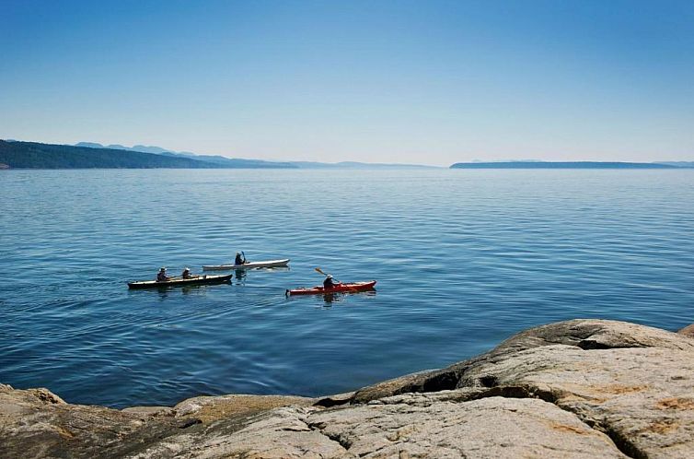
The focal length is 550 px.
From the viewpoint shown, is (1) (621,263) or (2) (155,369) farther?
(1) (621,263)

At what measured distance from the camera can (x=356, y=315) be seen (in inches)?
1399

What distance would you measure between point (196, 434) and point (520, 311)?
25.7 meters

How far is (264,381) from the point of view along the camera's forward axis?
2417 cm

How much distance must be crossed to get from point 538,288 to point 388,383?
93.0 feet

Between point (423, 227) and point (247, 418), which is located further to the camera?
point (423, 227)

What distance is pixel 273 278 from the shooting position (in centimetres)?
4641

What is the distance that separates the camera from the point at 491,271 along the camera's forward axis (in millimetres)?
46438

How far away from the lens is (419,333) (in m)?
30.8

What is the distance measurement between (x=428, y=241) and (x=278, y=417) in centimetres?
5311

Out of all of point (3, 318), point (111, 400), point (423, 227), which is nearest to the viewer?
point (111, 400)

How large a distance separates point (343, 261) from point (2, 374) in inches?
1253

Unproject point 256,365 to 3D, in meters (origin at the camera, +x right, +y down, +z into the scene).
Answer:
(-4.28, 6.41, 26.14)

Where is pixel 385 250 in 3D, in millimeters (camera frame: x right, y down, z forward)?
(4017, 2178, 58188)

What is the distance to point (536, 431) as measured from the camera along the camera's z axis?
27.1 ft

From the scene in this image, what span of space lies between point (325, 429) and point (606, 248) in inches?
2126

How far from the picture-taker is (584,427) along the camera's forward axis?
27.9ft

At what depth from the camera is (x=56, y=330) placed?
103 feet

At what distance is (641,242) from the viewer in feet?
200

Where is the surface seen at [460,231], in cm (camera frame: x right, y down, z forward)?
(1464, 30, 7125)

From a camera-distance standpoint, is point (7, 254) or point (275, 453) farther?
point (7, 254)

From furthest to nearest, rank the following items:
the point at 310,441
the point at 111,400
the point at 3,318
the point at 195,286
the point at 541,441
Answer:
the point at 195,286, the point at 3,318, the point at 111,400, the point at 310,441, the point at 541,441

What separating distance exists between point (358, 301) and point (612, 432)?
3065 centimetres
